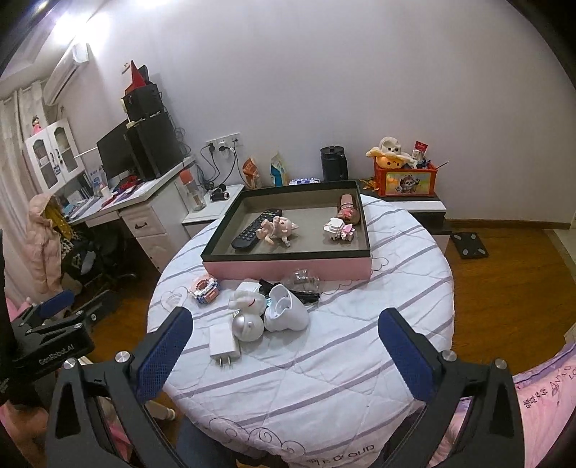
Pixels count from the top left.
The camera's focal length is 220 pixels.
Distance of pixel (338, 209) from the lens (meters)? Roughly is fine. Digits only. 0.43
For pixel (263, 177) and pixel (442, 339), which is farther from the camera? pixel (263, 177)
How far apart are pixel (442, 339) and pixel (237, 147) in real space, point to point (meters)? Roughly is fine. Digits only. 1.37
Judging from the image, how far is pixel (222, 190) from pixel (148, 206) (meters)? Roughly is fine. Digits only. 0.51
Which has more distance from the camera: pixel (148, 206) or pixel (237, 147)? pixel (237, 147)
